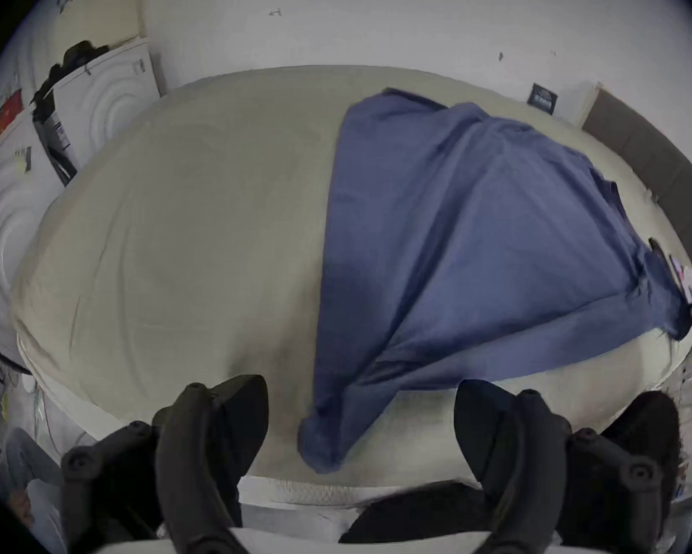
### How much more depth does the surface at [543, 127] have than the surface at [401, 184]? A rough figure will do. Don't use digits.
twenty-three centimetres

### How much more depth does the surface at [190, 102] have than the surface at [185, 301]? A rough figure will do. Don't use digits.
twenty-nine centimetres

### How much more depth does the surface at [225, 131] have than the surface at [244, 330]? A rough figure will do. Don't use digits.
fifteen centimetres

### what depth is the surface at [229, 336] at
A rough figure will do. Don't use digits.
sixteen centimetres

